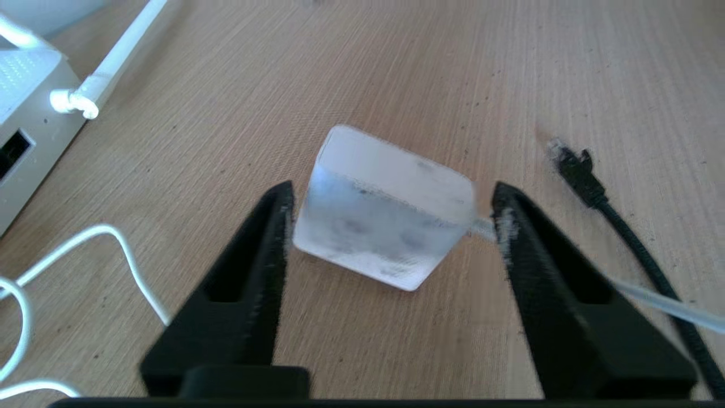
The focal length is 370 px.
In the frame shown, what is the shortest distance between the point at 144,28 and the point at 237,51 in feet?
0.21

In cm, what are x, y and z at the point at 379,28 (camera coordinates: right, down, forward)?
(1.4, -14.7, 29.7)

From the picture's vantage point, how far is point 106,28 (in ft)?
0.92

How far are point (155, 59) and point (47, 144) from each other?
100 millimetres

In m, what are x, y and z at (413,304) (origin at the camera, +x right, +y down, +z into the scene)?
(0.023, 0.042, 0.163)

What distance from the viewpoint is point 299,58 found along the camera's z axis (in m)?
0.27

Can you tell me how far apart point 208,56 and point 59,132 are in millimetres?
109

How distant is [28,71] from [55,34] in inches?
4.11

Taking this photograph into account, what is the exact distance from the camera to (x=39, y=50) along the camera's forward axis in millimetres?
211

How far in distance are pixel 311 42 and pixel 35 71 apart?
171mm

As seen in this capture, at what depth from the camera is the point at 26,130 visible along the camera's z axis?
0.19 m

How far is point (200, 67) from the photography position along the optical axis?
26.1 centimetres

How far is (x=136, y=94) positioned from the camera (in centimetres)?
24.2

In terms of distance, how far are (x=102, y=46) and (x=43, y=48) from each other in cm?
5.6

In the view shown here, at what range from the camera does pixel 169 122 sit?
0.23 meters

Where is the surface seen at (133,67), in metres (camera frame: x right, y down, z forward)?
(-0.163, -0.101, 0.259)

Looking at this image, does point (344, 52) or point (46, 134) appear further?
point (344, 52)

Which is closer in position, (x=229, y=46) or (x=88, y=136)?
(x=88, y=136)

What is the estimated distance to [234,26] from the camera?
288 millimetres

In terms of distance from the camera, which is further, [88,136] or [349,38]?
[349,38]

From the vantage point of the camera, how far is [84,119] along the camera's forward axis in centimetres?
22.1
